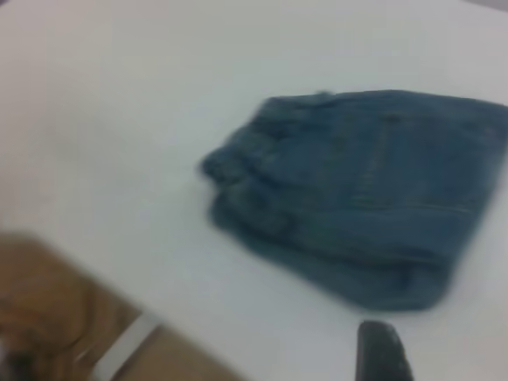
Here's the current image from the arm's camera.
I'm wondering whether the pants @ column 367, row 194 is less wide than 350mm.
yes
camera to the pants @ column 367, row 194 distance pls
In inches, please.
20.0in
